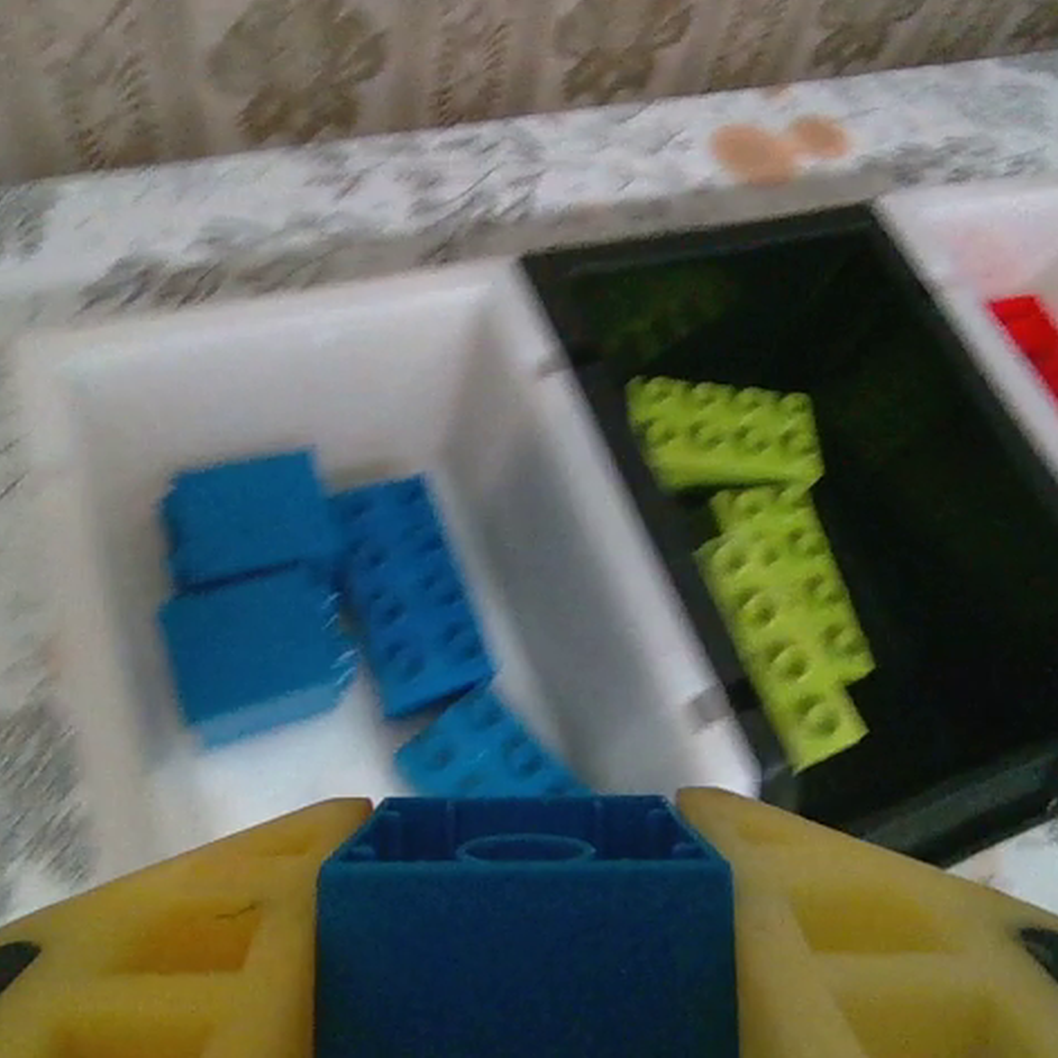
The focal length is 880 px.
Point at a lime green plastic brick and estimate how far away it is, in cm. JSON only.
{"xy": [708, 434], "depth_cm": 28.2}
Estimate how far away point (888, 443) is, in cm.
27.1
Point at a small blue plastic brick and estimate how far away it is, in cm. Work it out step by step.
Position in the image: (263, 659)
Endpoints: (174, 677), (338, 627)
Size in pixels = sqrt((338 - 174)^2 + (677 - 627)^2) = 171 px
True size ≈ 4.0 cm
Distance from the camera = focal length * true size / size in pixels = 880 * 4.0 / 171 = 20.6 cm
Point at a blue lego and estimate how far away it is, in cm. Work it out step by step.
Position in the image: (537, 928)
Endpoints: (317, 927), (731, 927)
Size in pixels = 731 - 317 = 414 px
True size ≈ 3.1 cm
Distance from the camera = focal length * true size / size in pixels = 880 * 3.1 / 414 = 6.6 cm
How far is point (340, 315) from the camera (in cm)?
21.0
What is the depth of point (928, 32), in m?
0.451
